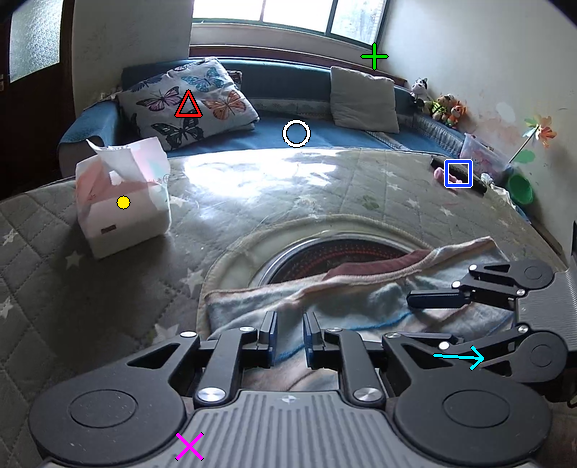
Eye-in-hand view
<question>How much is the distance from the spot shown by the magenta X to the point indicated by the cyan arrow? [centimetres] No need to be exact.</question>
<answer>18 cm</answer>
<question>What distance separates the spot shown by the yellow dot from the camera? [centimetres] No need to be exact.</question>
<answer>20 cm</answer>
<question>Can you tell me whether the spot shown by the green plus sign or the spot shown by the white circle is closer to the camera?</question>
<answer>the spot shown by the white circle</answer>
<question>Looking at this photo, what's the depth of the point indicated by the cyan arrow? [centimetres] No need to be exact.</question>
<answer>14 cm</answer>
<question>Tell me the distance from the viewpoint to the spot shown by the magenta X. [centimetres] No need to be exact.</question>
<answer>4 cm</answer>
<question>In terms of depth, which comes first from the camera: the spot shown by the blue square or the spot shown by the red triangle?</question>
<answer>the spot shown by the blue square</answer>
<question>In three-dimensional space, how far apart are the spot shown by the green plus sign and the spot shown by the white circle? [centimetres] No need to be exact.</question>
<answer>193 cm</answer>
